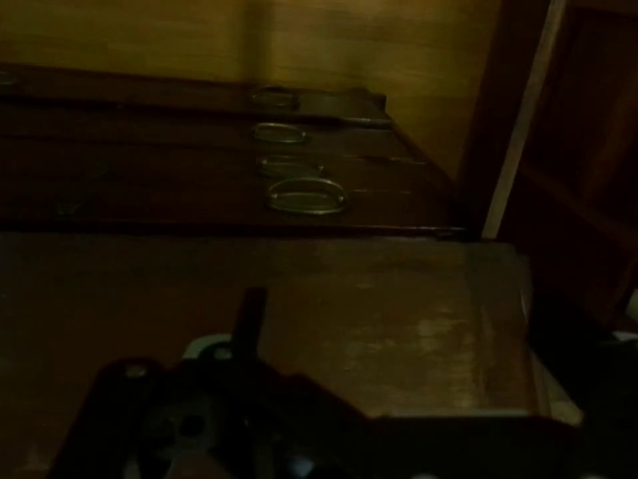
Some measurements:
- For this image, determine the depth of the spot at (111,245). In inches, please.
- roughly 18.0 in
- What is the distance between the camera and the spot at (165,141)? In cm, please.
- roughly 74.4 cm
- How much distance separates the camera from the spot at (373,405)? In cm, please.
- roughly 45.5 cm
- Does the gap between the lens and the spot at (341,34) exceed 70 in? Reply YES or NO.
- NO
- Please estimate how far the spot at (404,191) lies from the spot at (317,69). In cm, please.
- roughly 66.0 cm
